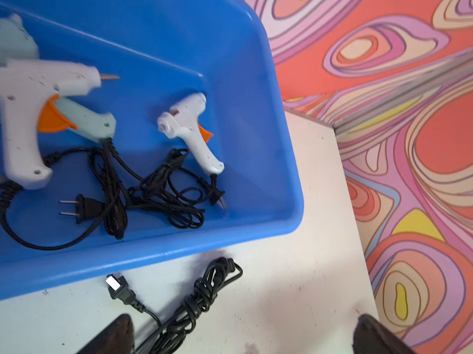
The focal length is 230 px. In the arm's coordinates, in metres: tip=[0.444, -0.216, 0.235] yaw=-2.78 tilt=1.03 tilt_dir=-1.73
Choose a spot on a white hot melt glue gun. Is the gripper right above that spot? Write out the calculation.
White hot melt glue gun: at (19, 86)
Where the gripper would land: (115, 306)
Offset right in the picture: about -0.120 m
Offset up in the picture: about 0.171 m
Picture right, in the arm's axes = (cos(yaw), sin(yaw)) = (cos(-2.78), sin(-2.78)) = (-0.935, -0.354)
Picture up, in the arm's axes = (-sin(yaw), cos(yaw)) = (0.354, -0.935)
Move = offset right * picture right + offset up * picture up = -0.120 * (-0.935, -0.354) + 0.171 * (0.354, -0.935) = (0.173, -0.117) m
New position = tip + move = (0.444, -0.216) + (0.173, -0.117) = (0.617, -0.333) m
Distance to move = sqrt(0.173^2 + (-0.117)^2) = 0.209 m
Lined up (within 0.02 m)? 0.209 >= 0.02, so no
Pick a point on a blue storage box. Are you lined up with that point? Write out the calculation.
Blue storage box: at (179, 45)
Where the gripper would land: (115, 306)
Offset right in the picture: about 0.013 m
Offset up in the picture: about 0.338 m
Picture right, in the arm's axes = (cos(yaw), sin(yaw)) = (cos(-2.78), sin(-2.78)) = (-0.935, -0.354)
Picture up, in the arm's axes = (-sin(yaw), cos(yaw)) = (0.354, -0.935)
Move = offset right * picture right + offset up * picture up = 0.013 * (-0.935, -0.354) + 0.338 * (0.354, -0.935) = (0.107, -0.321) m
New position = tip + move = (0.444, -0.216) + (0.107, -0.321) = (0.551, -0.537) m
Distance to move = sqrt(0.107^2 + (-0.321)^2) = 0.338 m
Lined up (within 0.02 m)? 0.338 >= 0.02, so no
